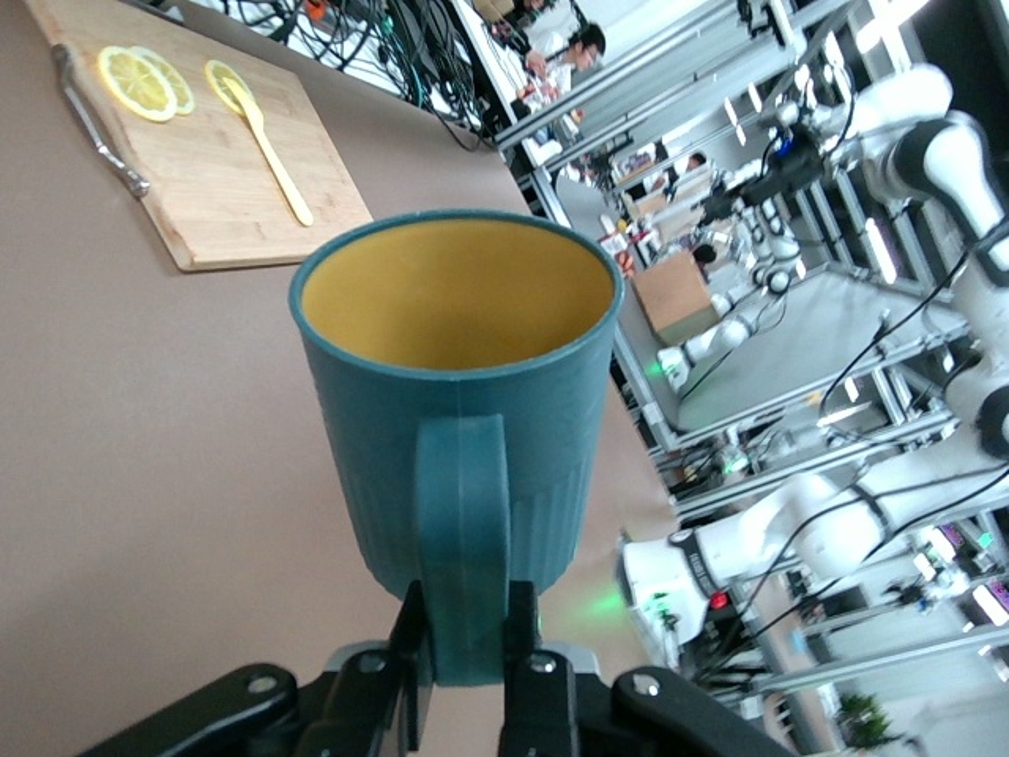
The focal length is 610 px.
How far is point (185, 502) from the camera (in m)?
0.385
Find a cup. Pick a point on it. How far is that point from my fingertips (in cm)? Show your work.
Where the fingertips would meet: pixel (471, 616), depth: about 16.4 cm
Cup: pixel (457, 327), depth: about 19.2 cm
Ahead = object depth - fingertip depth = 19.2 - 16.4 = 2.8 cm
Right of the fingertips: about -0.6 cm
Down from the fingertips: about -8.0 cm
Straight-line distance = sqrt(ahead^2 + right^2 + down^2) = sqrt(2.8^2 + (-0.6)^2 + (-8.0)^2) = 8.5 cm
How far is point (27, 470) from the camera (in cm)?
31.2
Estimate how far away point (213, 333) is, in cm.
46.6
